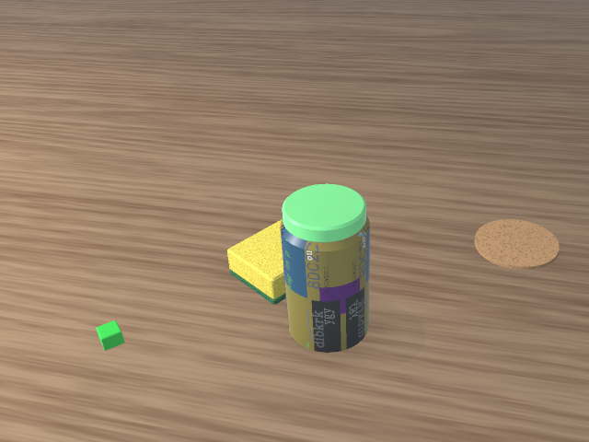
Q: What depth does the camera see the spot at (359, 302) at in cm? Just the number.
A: 56.3
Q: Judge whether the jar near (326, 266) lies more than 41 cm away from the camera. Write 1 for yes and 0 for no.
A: 1
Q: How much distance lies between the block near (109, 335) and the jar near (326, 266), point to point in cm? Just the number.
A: 21.8
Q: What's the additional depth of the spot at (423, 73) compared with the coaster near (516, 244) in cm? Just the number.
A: 41.2
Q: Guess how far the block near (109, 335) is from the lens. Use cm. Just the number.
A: 60.2
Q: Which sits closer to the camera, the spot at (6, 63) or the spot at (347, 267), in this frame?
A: spot at (347, 267)
